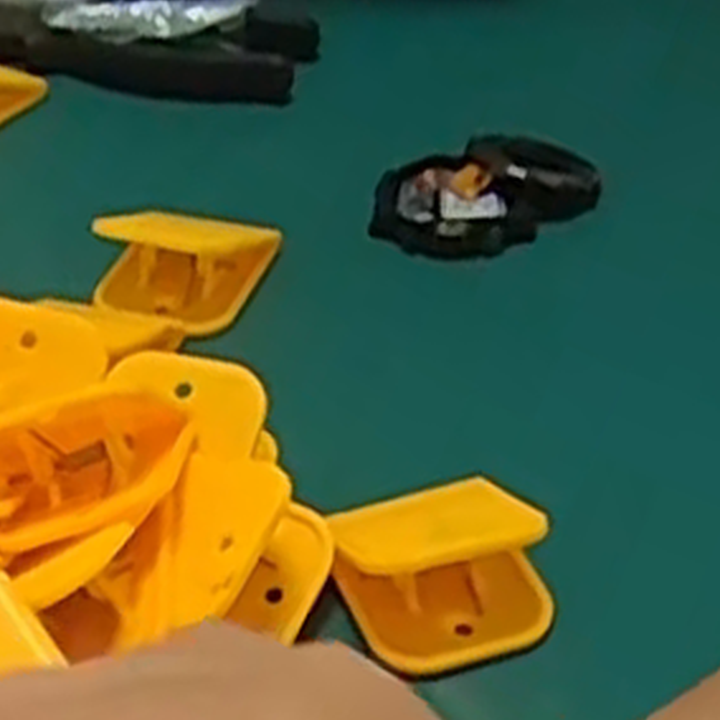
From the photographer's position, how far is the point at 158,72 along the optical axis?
0.59 meters

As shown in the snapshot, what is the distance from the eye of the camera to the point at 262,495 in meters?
0.36

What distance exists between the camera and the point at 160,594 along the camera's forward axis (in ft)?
1.14

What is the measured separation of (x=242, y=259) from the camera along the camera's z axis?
480 millimetres

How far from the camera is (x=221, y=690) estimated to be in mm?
166

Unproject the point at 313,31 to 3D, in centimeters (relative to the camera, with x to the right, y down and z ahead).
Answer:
(-1.9, -12.7, 59.7)

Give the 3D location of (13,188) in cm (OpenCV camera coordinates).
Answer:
(-13.0, -6.4, 56.7)

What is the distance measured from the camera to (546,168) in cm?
50.5

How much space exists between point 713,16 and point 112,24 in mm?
246

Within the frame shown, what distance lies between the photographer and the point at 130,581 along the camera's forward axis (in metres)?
0.35

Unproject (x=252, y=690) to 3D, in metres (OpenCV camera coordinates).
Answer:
(-0.012, 0.037, 0.166)

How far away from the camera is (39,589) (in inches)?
13.65

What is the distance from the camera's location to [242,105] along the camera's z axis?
58.6 centimetres

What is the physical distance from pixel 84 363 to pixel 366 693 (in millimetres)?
254

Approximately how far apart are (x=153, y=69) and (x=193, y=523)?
0.925 feet
